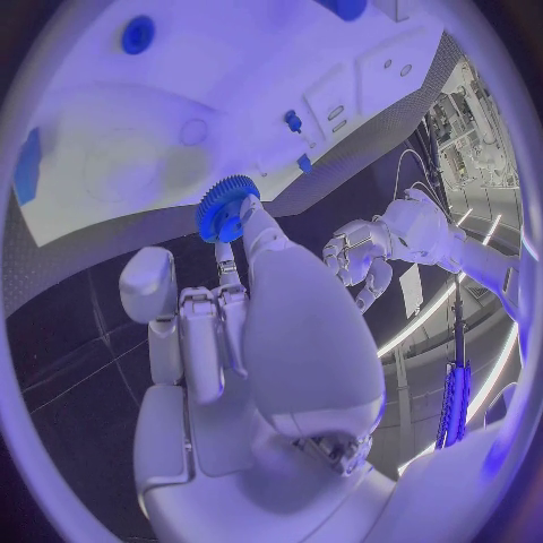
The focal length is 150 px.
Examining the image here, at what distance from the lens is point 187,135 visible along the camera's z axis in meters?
0.10

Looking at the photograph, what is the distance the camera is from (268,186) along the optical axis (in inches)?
10.92

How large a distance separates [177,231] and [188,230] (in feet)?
0.08

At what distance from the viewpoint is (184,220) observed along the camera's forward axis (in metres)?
0.21

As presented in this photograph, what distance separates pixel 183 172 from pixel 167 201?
4.1 cm

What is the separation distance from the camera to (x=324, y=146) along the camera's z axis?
23.1 centimetres

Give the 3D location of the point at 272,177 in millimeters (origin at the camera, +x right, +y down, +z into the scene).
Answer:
(11, -133, 251)

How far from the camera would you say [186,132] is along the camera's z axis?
94 millimetres

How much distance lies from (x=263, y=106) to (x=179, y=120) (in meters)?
0.07

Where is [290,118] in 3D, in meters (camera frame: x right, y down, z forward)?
(0.026, -0.132, 0.131)

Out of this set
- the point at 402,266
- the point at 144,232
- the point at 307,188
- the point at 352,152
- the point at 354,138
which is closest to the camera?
the point at 144,232

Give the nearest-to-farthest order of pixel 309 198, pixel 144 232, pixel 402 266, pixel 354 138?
pixel 144 232 → pixel 354 138 → pixel 309 198 → pixel 402 266

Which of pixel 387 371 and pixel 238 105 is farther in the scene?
pixel 387 371

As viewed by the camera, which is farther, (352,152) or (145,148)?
(352,152)

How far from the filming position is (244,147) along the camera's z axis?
0.497 ft

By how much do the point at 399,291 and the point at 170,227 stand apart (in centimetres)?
134.8

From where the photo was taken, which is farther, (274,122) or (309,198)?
(309,198)

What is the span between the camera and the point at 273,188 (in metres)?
0.30

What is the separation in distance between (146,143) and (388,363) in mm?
2978

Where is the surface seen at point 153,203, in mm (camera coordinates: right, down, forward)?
(-124, -60, 135)

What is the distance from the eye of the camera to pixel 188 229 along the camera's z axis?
0.24 m

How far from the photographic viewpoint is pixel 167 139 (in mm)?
88

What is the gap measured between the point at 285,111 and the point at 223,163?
0.08m
